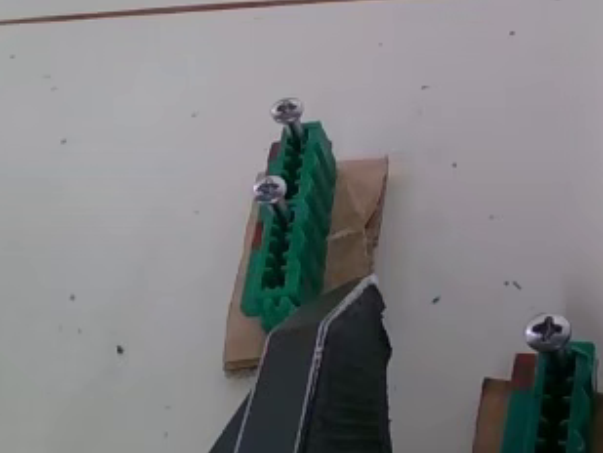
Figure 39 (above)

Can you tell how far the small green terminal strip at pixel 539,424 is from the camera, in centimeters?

Around 10.6 centimetres.

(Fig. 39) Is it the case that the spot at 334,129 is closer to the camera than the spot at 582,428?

No.

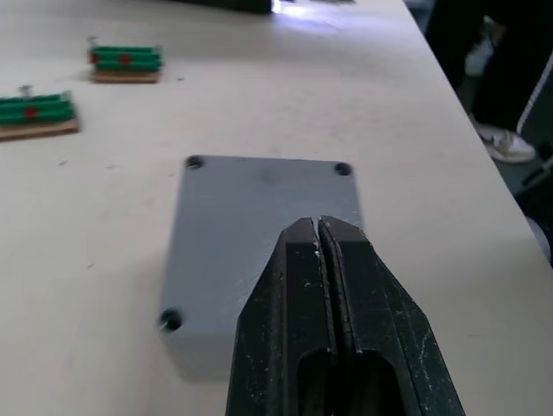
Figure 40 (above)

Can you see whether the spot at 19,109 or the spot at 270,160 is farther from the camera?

The spot at 19,109.

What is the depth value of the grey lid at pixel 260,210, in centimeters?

Around 15.2 centimetres.

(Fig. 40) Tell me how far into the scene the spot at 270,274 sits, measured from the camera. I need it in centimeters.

Around 7.5 centimetres.

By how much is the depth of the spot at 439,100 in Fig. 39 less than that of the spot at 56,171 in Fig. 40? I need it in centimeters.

5.1 centimetres.

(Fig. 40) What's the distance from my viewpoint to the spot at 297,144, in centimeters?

Around 25.3 centimetres.

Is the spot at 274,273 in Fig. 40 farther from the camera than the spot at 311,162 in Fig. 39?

No.

